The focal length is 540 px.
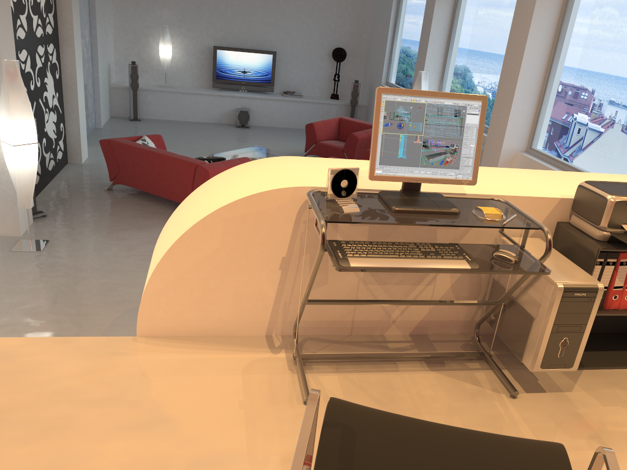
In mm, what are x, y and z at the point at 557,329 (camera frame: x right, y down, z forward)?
(966, 375, 2150)

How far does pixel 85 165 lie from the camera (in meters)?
8.08

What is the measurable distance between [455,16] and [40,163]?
6.17 meters

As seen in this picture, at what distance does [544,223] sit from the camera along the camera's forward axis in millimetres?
2554

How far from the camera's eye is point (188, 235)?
7.51ft

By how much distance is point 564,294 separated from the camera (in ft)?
6.85

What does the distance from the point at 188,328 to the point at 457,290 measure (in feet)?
4.20

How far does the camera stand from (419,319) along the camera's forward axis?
104 inches

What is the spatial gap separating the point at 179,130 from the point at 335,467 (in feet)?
34.0

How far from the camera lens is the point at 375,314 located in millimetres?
2599

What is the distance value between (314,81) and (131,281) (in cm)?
865

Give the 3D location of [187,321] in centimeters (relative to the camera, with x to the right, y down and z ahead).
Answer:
(-57, 39, 245)

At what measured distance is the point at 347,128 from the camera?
9641 millimetres

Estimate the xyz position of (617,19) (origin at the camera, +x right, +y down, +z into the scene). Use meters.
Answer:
(2.71, -1.92, 4.85)

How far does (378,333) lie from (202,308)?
2.81 ft

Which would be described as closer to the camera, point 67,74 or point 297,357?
point 297,357

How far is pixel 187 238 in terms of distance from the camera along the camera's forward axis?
2.29m

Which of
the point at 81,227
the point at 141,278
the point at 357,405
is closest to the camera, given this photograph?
the point at 357,405

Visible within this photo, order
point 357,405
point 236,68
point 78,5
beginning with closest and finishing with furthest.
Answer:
point 357,405 → point 78,5 → point 236,68

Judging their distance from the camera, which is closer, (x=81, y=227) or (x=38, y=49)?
(x=81, y=227)

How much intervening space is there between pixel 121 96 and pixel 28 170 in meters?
6.81

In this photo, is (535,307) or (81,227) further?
(81,227)

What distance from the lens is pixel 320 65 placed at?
12.3 m
